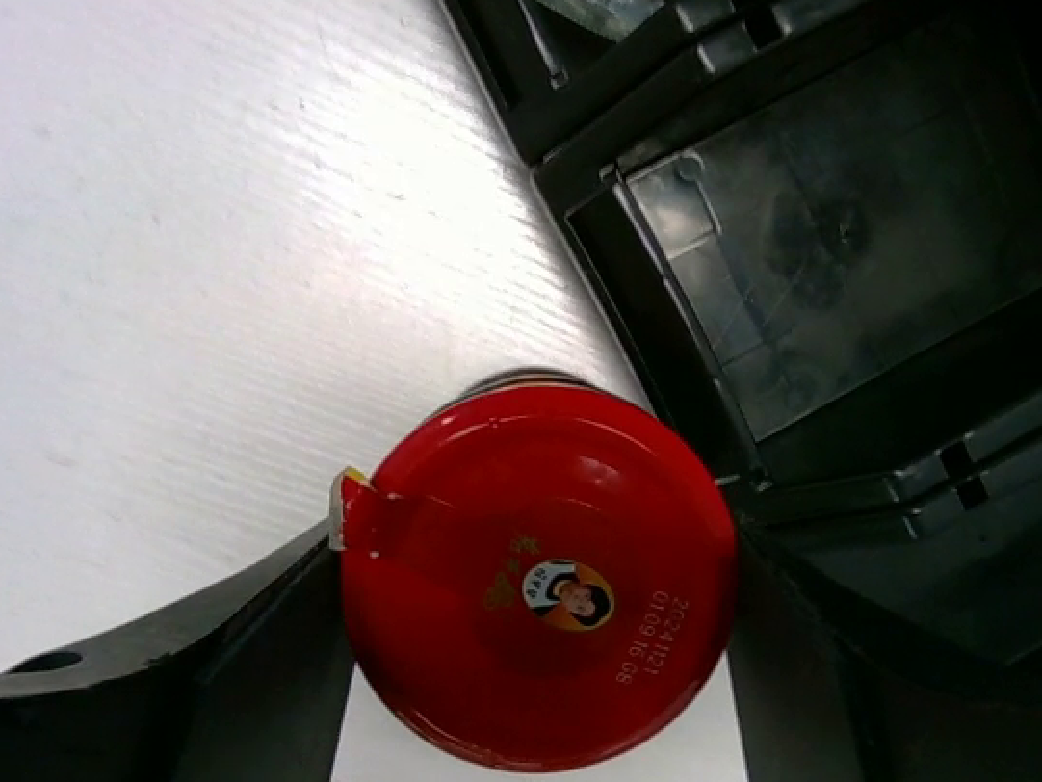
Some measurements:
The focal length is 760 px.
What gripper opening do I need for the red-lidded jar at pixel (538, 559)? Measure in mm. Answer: 63mm
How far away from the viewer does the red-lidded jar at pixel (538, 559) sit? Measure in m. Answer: 0.116m
